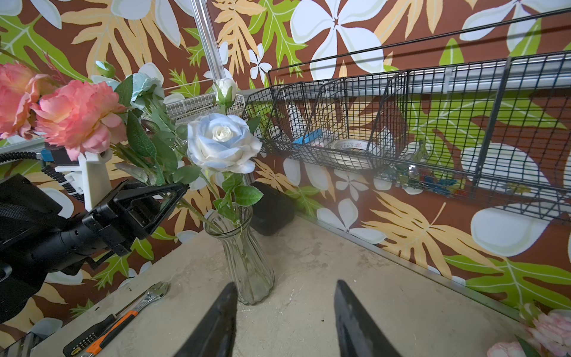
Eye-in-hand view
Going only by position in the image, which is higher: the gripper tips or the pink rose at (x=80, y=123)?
The pink rose at (x=80, y=123)
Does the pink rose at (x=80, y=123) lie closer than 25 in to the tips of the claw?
Yes
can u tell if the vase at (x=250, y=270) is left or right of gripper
left
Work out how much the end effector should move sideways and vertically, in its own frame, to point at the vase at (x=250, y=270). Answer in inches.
2.9 left; 10.5 down
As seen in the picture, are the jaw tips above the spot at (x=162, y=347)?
Yes
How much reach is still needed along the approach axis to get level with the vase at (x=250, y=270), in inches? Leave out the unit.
9.3
